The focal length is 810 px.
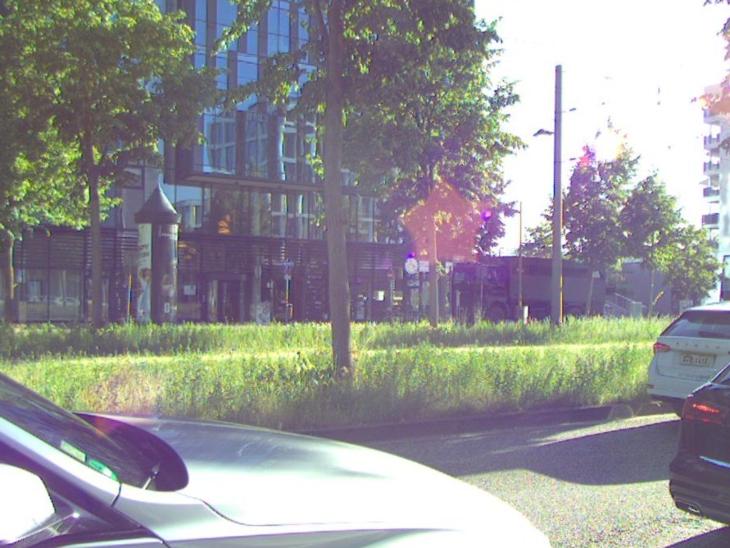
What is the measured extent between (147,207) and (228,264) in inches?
729

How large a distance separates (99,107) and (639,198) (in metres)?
19.5

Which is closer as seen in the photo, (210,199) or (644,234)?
(644,234)

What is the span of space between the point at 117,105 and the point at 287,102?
13179mm

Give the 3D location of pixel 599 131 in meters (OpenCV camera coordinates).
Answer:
(12.69, -7.44, 44.71)

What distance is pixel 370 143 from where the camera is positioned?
21.2 meters

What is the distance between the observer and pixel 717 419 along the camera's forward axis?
15.5 ft

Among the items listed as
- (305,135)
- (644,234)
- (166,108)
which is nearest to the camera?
(305,135)

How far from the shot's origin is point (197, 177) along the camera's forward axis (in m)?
48.5

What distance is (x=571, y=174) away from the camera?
145 ft

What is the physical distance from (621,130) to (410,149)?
26.7m

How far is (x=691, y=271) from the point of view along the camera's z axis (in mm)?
49079

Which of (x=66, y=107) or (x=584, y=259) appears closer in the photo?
(x=66, y=107)

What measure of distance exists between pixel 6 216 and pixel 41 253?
15.7 meters

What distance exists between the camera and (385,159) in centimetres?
2178

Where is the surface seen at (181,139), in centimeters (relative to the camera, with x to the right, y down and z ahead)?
(-474, -332, 2059)

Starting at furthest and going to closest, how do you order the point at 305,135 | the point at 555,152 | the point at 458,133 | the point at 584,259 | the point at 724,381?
the point at 584,259 → the point at 555,152 → the point at 458,133 → the point at 305,135 → the point at 724,381

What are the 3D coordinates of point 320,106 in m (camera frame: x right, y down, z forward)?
(-0.52, -1.84, 9.26)

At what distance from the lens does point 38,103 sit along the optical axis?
17139 mm

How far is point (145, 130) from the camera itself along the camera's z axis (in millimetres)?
18841

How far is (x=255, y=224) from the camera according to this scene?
49.1 m

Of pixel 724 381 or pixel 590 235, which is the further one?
pixel 590 235

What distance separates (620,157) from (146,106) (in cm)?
3184
